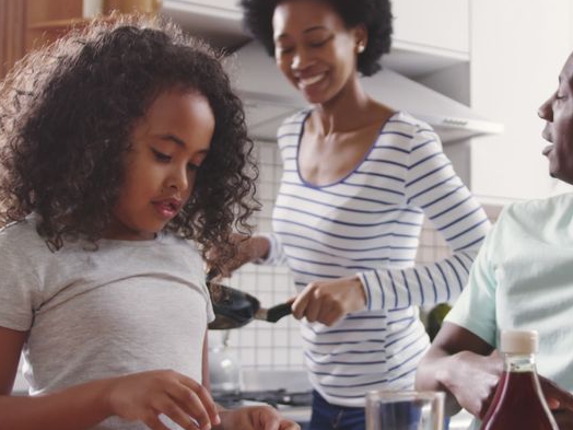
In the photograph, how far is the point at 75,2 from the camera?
9.90ft

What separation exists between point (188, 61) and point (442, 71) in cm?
198

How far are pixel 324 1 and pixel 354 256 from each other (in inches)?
22.0

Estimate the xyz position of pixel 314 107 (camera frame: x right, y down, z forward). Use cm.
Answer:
(6, -24, 223)

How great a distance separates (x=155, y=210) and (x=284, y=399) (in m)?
1.46

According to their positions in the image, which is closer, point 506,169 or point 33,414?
point 33,414

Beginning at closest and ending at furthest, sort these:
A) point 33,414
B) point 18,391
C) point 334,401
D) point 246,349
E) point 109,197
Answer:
point 33,414
point 109,197
point 334,401
point 18,391
point 246,349

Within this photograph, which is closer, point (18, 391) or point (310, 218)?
point (310, 218)

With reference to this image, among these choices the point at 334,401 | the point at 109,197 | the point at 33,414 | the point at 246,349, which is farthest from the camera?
the point at 246,349

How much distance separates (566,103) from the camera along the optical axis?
4.90 ft

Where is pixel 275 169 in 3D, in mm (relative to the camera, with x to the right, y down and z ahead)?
(-35, -145, 3186)

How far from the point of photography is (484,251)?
1.66 m

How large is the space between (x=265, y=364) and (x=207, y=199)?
1658mm

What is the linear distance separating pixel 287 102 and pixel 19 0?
867mm

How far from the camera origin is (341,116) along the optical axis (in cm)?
212

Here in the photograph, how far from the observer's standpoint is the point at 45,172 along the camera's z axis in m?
1.34

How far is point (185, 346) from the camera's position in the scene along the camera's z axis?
1302mm

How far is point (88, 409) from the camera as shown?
1068 millimetres

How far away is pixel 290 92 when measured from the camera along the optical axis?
2.61 meters

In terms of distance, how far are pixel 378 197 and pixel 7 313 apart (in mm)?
952

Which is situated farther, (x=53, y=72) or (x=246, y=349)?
(x=246, y=349)

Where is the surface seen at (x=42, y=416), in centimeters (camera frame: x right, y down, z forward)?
(-26, 21, 109)

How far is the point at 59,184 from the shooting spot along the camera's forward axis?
1303 millimetres
